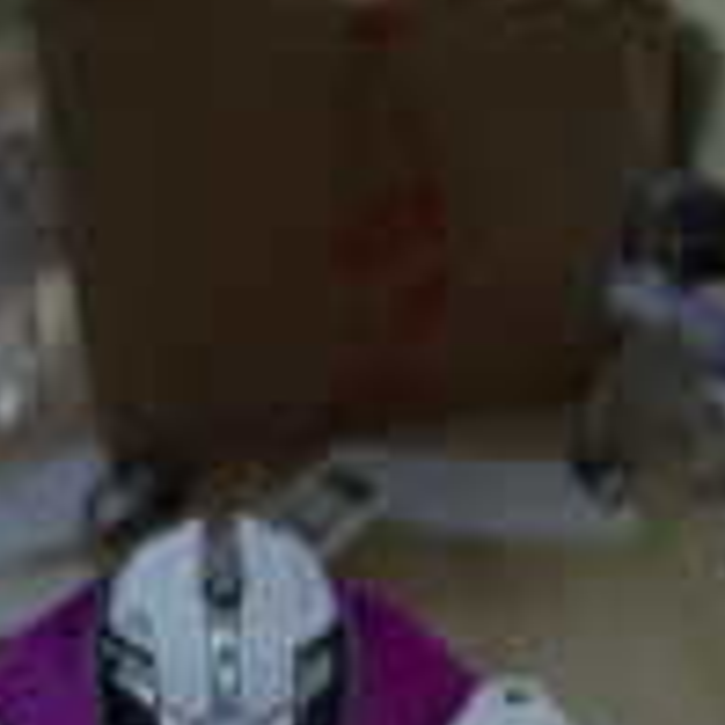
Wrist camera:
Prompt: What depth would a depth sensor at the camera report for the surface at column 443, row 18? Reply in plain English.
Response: Close to 349mm.

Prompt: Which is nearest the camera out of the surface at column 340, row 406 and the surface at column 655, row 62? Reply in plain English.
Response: That would be the surface at column 340, row 406.

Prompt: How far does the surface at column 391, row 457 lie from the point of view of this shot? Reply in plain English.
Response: It's roughly 454mm from the lens.

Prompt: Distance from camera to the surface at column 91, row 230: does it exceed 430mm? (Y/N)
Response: N

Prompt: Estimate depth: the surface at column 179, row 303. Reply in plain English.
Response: I'd say 376mm.

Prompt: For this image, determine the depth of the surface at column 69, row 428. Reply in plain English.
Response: Looks like 468mm.

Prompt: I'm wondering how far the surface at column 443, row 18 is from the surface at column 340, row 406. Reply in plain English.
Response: I'd say 268mm.

